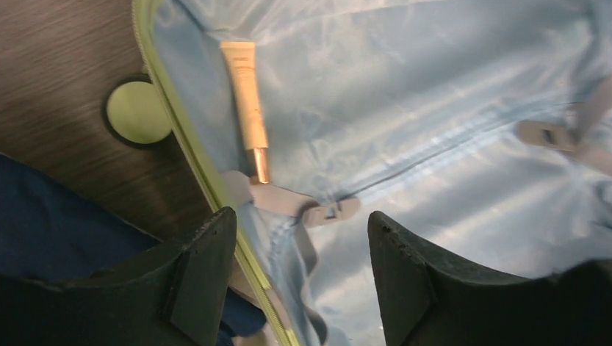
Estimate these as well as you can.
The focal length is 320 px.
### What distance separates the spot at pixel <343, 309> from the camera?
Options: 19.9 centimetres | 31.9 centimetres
31.9 centimetres

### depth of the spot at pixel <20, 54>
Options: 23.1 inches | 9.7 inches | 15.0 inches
9.7 inches

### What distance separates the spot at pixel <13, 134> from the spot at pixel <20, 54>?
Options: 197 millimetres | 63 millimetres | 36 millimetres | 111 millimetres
63 millimetres

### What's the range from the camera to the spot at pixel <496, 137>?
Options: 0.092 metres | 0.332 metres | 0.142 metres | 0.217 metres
0.332 metres

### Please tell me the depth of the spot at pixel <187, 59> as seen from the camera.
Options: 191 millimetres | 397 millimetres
191 millimetres

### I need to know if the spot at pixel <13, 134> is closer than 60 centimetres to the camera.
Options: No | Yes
Yes

